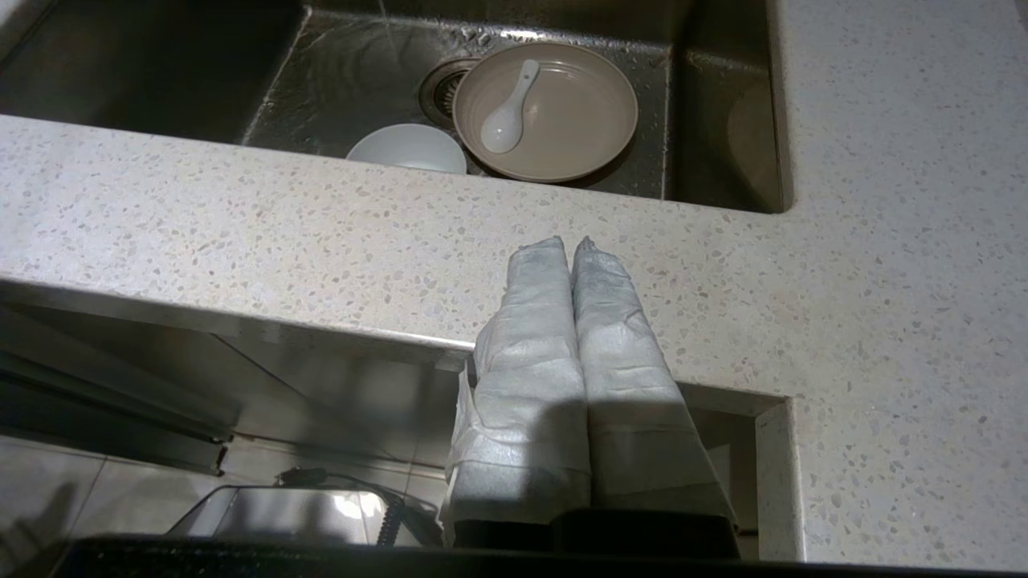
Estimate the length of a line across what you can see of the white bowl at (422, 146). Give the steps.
True size: about 10.8 cm
Edge pixels: (361, 139), (462, 152)
Size in the image = sqrt((462 - 361)^2 + (152 - 139)^2) = 102 px
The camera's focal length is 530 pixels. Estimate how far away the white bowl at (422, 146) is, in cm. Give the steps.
Distance from the camera = focal length * true size / size in the image = 530 * 10.8 / 102 = 56.1 cm
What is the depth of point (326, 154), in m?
0.60
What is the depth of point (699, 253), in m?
0.28
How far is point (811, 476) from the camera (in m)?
0.23
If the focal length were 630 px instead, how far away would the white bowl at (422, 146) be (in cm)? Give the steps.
Distance from the camera = focal length * true size / size in the image = 630 * 10.8 / 102 = 66.7 cm
